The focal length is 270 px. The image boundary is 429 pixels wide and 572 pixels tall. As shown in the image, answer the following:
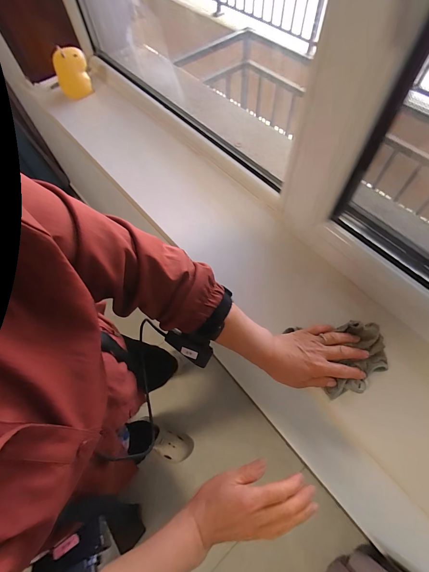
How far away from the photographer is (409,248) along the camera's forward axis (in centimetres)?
41.1

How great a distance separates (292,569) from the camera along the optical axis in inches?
34.84

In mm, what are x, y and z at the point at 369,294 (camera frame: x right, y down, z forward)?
(249, 14, 439)

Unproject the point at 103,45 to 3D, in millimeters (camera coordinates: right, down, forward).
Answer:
(-305, -658, 750)

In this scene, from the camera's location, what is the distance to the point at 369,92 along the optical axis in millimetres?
285

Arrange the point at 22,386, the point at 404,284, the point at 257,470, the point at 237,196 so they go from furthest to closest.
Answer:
the point at 237,196 → the point at 404,284 → the point at 257,470 → the point at 22,386

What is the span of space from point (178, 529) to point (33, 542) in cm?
16.5

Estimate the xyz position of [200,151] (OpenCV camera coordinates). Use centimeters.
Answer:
(-3.0, -29.4, 60.0)

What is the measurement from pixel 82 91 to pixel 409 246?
857 mm

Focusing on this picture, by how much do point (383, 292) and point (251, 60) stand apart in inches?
54.92

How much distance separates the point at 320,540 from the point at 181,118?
1.351 metres

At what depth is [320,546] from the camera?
0.913 m

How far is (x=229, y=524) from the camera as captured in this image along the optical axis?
310 millimetres

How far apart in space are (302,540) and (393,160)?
1.470 m

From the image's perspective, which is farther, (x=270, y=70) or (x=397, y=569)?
(x=270, y=70)

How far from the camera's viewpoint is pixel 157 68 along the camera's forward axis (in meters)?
0.678

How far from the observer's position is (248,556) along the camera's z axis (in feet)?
3.102

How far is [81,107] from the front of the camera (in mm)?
793

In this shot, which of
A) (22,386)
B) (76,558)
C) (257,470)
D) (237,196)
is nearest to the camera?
(22,386)

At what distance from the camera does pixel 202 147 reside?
0.595 m

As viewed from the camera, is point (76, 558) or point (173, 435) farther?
point (173, 435)

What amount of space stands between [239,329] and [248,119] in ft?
1.881

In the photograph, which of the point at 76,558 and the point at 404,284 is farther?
the point at 404,284
